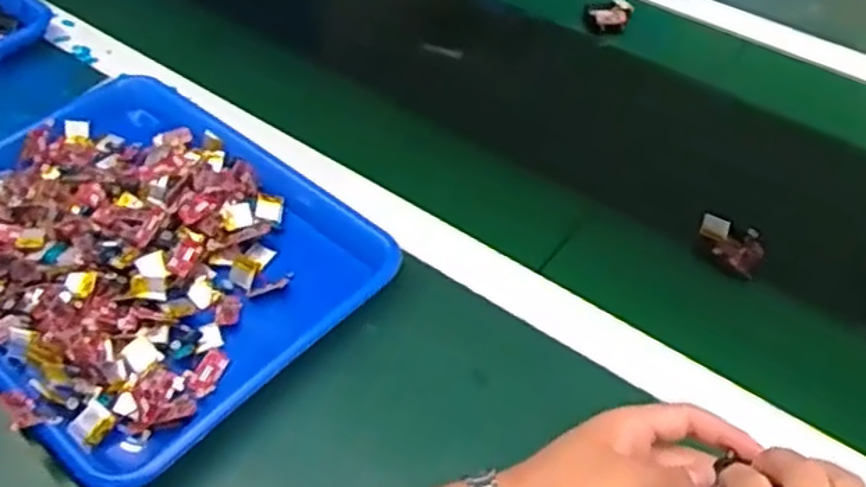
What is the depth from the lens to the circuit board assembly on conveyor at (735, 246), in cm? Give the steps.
Edges: (698, 233), (764, 255)
Real size across the view ~ 5.3 cm
Size in pixels = sqrt((764 - 698)**2 + (255 - 233)**2) = 70 px
Focal length ~ 830 px
Depth = focal length * real size / size in pixels = 830 * 5.3 / 70 = 62.8 cm
